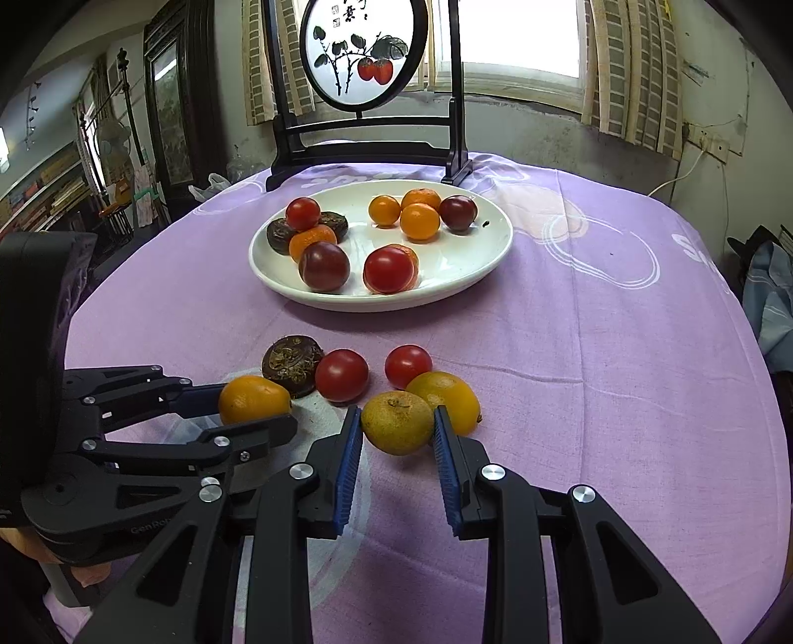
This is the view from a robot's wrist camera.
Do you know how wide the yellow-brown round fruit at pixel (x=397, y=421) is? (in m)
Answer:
approx. 0.027 meters
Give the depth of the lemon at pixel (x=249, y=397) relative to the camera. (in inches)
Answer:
approx. 5.6 inches
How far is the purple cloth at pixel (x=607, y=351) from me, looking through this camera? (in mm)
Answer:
approx. 189 millimeters
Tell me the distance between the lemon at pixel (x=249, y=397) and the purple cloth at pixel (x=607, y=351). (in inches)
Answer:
approx. 9.4 inches
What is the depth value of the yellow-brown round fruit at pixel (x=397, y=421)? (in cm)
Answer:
approx. 10.6 centimeters
